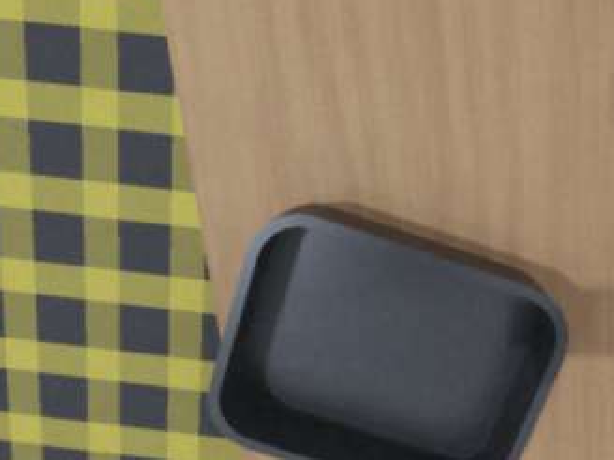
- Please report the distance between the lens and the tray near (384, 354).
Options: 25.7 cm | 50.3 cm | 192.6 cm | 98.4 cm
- 25.7 cm
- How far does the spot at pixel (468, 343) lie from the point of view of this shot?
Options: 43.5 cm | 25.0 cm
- 25.0 cm
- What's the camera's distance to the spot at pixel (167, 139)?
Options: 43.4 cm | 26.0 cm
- 26.0 cm
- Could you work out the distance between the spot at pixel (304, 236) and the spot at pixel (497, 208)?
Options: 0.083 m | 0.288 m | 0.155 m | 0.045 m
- 0.083 m
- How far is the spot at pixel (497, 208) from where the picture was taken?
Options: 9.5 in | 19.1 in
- 9.5 in
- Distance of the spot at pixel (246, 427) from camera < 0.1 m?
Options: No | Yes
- No
